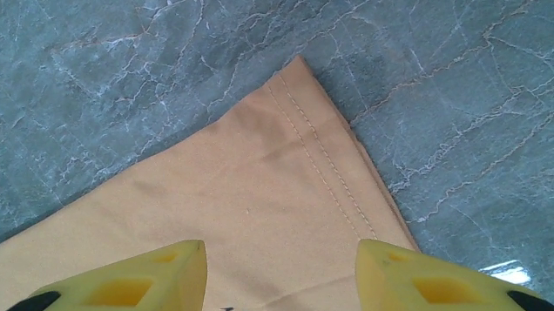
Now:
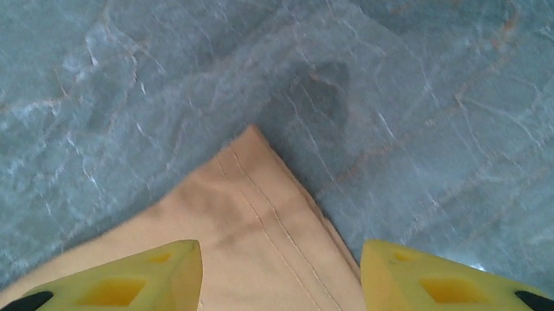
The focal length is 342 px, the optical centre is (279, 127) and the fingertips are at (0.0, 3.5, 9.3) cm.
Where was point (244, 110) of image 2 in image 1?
[292, 45]
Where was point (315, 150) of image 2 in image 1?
[353, 81]
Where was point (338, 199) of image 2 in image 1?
[371, 125]
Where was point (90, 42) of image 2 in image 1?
out of view
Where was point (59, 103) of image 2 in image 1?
[139, 38]
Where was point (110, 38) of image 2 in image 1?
out of view
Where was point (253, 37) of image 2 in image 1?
out of view
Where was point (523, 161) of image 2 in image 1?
[546, 97]
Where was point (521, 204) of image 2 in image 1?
[542, 137]
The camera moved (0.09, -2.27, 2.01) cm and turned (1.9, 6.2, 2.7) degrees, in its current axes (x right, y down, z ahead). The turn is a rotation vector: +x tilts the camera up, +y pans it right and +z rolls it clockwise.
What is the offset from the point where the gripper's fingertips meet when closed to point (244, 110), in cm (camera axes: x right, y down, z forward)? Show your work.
Match in image 1: (292, 45)
Lens distortion: small
Corrected for the turn = (292, 45) rotated by (-1.9, -6.2, -2.7) degrees = (251, 57)
Disparity in y = 57 − 110 = -53 px
Pixels from centre = 57 − 127 = -70 px
Depth = (focal length × move down − pixels from centre × move ahead) / disparity = (342 × (-2.27) − (-70) × 2.01) / (-53) = (-776.34 − (-140.7)) / (-53) = -635.64 / (-53) = 12.0 cm
Right of the camera = (x − centre x) × depth / focal length = (244 − 279) × 12.0 / 342 = -1.2 cm
Down from the camera = (y − centre y) × depth / focal length = (110 − 127) × 12.0 / 342 = -0.6 cm
Offset = (right, down, depth) − fingertips = (-1.2, -0.6, 12.0) − (0.0, 3.5, 9.3) = (-1.2, -4.1, 2.7) cm
Between the fingers? no
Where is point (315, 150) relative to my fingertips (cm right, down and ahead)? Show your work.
Match in image 1: (353, 81)
Lens distortion: small
Corrected for the turn = (353, 81) rotated by (-1.9, -6.2, -2.7) degrees = (313, 91)
Disparity in y = 91 − 150 = -59 px
Pixels from centre = 91 − 127 = -36 px
Depth = (focal length × move down − pixels from centre × move ahead) / disparity = (342 × (-2.27) − (-36) × 2.01) / (-59) = (-776.34 − (-72.36)) / (-59) = -703.98 / (-59) = 11.9 cm
Right of the camera = (x − centre x) × depth / focal length = (315 − 279) × 11.9 / 342 = 1.3 cm
Down from the camera = (y − centre y) × depth / focal length = (150 − 127) × 11.9 / 342 = 0.8 cm
Offset = (right, down, depth) − fingertips = (1.3, 0.8, 11.9) − (0.0, 3.5, 9.3) = (1.3, -2.7, 2.6) cm
Between the fingers? no
